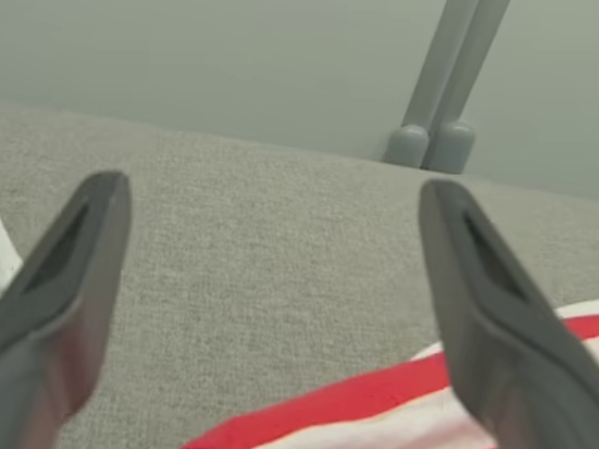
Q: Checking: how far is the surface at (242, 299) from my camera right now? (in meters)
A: approx. 0.272m
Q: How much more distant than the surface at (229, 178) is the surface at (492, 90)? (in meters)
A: approx. 0.371m
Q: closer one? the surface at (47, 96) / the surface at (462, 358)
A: the surface at (462, 358)
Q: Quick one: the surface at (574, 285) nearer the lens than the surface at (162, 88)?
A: yes
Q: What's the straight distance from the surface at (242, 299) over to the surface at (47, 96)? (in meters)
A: approx. 0.449m
